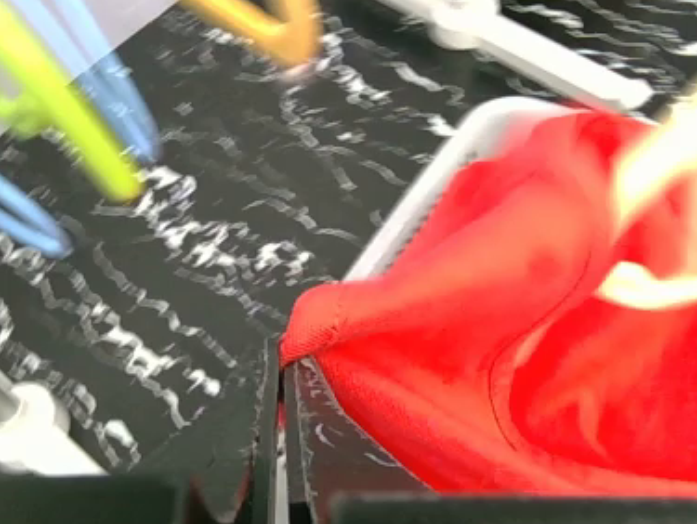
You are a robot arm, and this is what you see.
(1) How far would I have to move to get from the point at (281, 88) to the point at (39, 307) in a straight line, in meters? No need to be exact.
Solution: 0.30 meters
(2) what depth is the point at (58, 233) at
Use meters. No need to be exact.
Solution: 0.62 meters
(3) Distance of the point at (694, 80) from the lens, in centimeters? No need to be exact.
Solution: 64 centimeters
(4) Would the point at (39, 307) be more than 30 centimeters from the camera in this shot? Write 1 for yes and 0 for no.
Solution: 1
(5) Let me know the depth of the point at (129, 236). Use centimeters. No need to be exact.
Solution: 61 centimeters
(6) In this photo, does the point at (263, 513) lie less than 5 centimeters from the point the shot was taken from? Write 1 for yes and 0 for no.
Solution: 0
